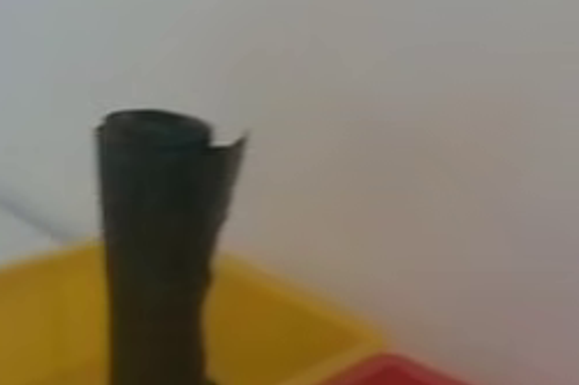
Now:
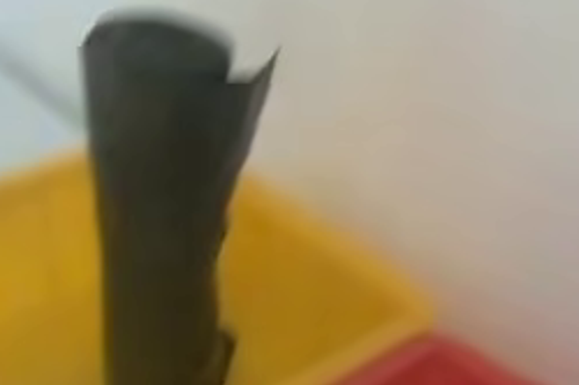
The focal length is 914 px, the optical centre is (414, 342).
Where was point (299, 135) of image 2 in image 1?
[263, 221]
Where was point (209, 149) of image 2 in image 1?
[197, 202]
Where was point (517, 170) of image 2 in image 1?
[442, 221]
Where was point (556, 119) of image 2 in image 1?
[468, 175]
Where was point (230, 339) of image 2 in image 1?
out of view
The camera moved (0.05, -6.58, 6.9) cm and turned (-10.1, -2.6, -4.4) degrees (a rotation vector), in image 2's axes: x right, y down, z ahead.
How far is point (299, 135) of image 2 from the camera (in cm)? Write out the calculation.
Same point in image 1: (263, 221)
Lens distortion: small
Without the rotation = (263, 221) rotated by (10.1, 2.6, 4.4) degrees = (316, 43)
Parallax in y = 43 − 135 = -92 px
Pixels from centre = 43 − 342 = -299 px
Depth = (focal length × move down − pixels from centre × move ahead) / parallax = (914 × (-6.58) − (-299) × 6.9) / (-92) = (-6014.12 − (-2063.1)) / (-92) = -3951.02 / (-92) = 42.9 cm
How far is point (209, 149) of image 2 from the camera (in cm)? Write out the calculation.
Same point in image 1: (197, 202)
Lens distortion: small
Without the rotation = (197, 202) rotated by (10.1, 2.6, 4.4) degrees = (250, 17)
Parallax in y = 17 − 149 = -132 px
Pixels from centre = 17 − 342 = -325 px
Depth = (focal length × move down − pixels from centre × move ahead) / parallax = (914 × (-6.58) − (-325) × 6.9) / (-132) = (-6014.12 − (-2242.5)) / (-132) = -3771.62 / (-132) = 28.6 cm
